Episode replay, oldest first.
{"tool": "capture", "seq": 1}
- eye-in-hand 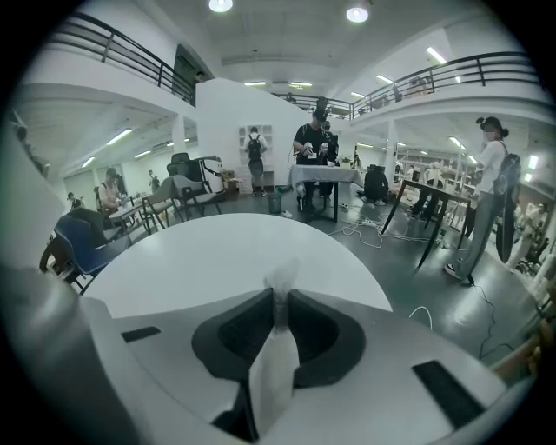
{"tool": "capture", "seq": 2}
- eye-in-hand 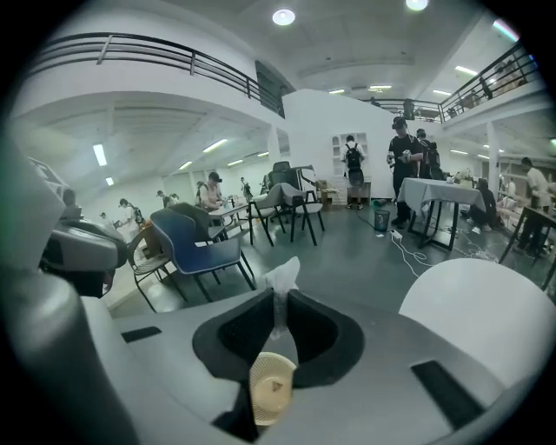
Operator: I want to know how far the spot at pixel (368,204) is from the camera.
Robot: approx. 3.16 m
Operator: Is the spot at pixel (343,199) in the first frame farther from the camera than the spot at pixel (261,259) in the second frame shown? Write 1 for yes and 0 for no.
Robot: 1
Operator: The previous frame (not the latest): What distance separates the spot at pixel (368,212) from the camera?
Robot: approx. 2.31 m
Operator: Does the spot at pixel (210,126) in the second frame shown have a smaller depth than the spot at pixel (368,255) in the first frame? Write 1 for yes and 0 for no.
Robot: 0
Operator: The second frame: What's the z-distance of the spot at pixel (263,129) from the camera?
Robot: approx. 3.55 m
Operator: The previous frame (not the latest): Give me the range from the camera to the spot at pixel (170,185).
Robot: approx. 1.40 m
